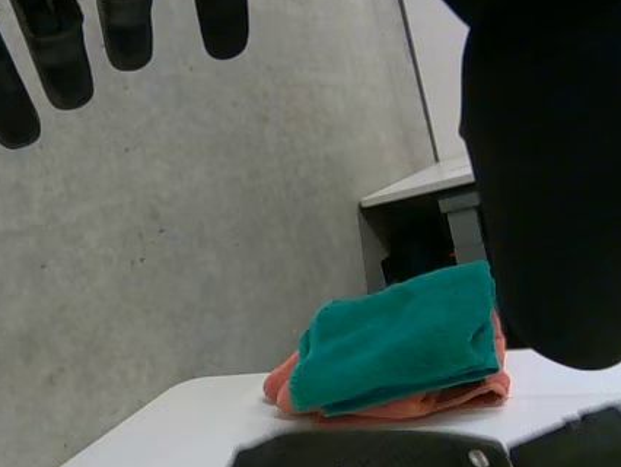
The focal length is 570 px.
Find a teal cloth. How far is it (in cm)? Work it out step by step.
Position in the image: (411, 337)
Edge pixels: (298, 365), (491, 317)
Size in the image = sqrt((491 - 298)^2 + (365 - 317)^2) = 199 px
Physical size ≈ 19.2 cm
Depth = focal length * physical size / size in the image = 570 * 19.2 / 199 = 55.0 cm
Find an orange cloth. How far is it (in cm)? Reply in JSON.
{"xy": [487, 394], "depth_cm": 56.6}
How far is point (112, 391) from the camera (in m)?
0.826
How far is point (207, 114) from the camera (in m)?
1.132
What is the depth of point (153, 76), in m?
1.009
